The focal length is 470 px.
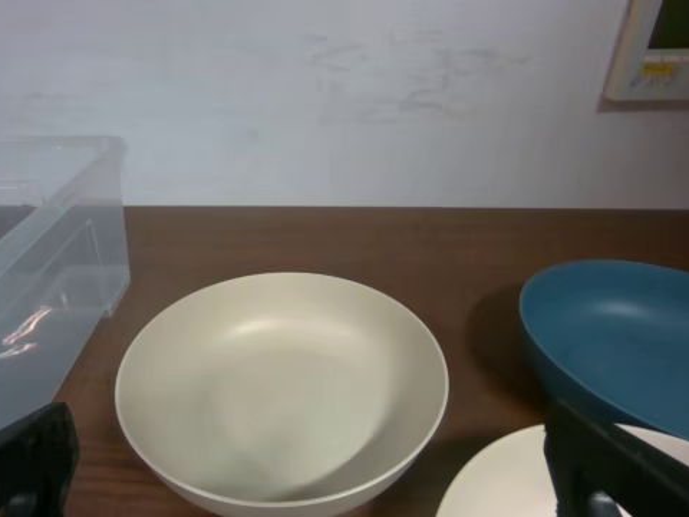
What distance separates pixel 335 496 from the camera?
216mm

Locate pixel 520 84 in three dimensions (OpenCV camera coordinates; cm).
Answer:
(20.5, -20.5, 56.5)

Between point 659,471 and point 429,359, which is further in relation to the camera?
point 429,359

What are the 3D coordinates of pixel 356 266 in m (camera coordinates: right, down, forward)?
(0.012, 0.008, 0.494)

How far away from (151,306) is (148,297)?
0.015m

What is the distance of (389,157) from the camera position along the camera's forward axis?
60.3 cm

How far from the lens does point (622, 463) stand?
76mm

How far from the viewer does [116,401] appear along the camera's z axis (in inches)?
10.03

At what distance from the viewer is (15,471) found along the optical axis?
71 millimetres

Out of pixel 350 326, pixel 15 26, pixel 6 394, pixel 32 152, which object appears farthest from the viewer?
pixel 15 26

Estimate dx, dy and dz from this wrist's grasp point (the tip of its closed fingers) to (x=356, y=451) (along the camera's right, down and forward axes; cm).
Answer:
(1.6, 8.6, 19.7)

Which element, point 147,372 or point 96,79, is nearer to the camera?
point 147,372

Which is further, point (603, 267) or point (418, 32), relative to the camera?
point (418, 32)

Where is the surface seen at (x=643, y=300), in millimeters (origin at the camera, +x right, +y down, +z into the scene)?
(253, 36, 419)

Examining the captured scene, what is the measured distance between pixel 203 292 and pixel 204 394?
77mm

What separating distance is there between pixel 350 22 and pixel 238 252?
28.6 centimetres

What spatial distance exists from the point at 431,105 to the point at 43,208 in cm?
44.6

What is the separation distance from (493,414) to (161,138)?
0.491 metres

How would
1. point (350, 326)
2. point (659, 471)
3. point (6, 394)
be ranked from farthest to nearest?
point (350, 326)
point (6, 394)
point (659, 471)

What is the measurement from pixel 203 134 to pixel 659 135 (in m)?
0.564

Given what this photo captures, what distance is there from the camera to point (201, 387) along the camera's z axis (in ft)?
1.074

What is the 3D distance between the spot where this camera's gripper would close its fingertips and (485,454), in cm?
17.0

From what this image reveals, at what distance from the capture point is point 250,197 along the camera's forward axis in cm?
62.1

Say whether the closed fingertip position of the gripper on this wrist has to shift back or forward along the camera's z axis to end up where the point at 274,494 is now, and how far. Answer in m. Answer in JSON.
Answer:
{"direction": "forward", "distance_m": 0.167}

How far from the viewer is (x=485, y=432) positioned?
312 mm

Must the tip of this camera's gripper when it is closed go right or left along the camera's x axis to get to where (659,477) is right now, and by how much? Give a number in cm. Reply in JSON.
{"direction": "right", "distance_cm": 5.3}

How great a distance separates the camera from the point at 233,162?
0.596 metres
